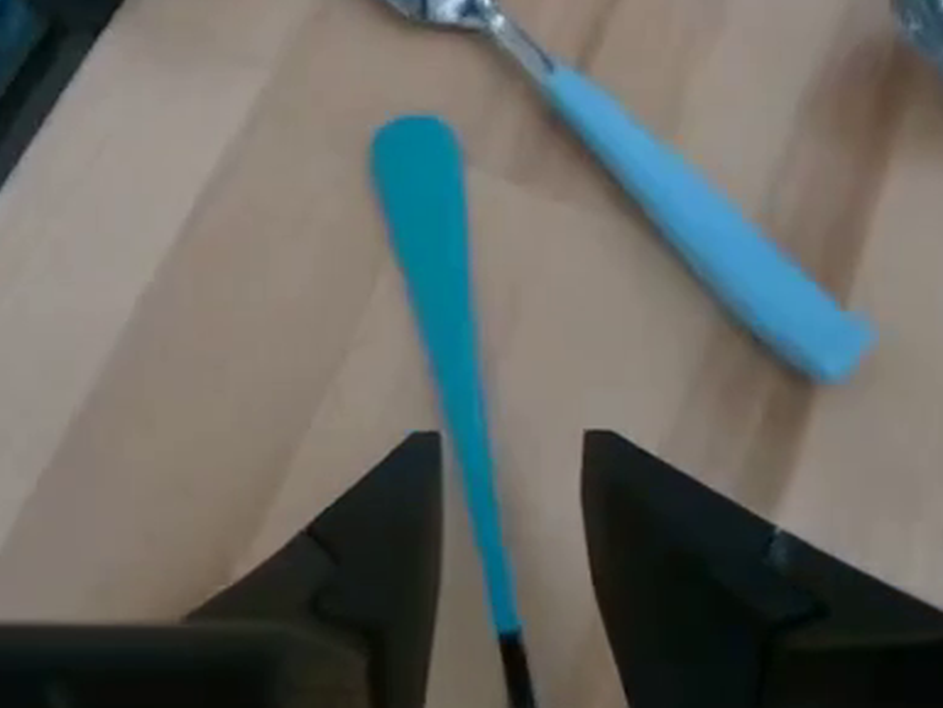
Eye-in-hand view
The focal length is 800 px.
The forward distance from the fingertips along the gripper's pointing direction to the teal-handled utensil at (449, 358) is 0.055 meters.
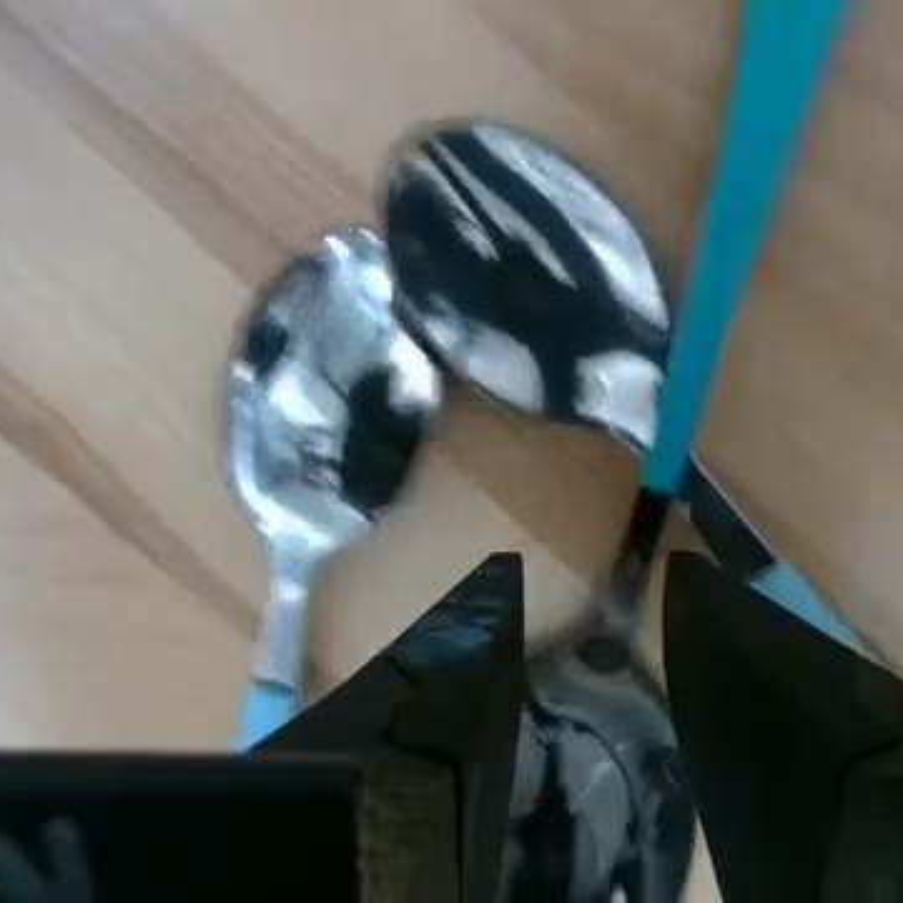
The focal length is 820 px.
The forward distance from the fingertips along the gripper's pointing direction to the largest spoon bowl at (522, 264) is 0.006 meters.
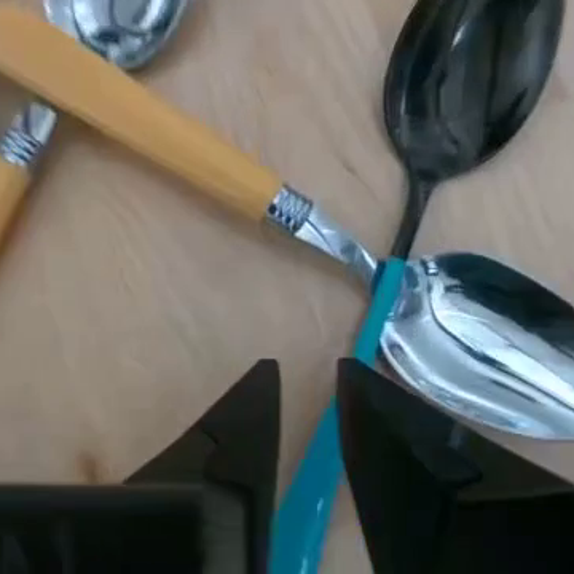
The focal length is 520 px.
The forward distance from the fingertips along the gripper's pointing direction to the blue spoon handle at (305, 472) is 0.006 meters.
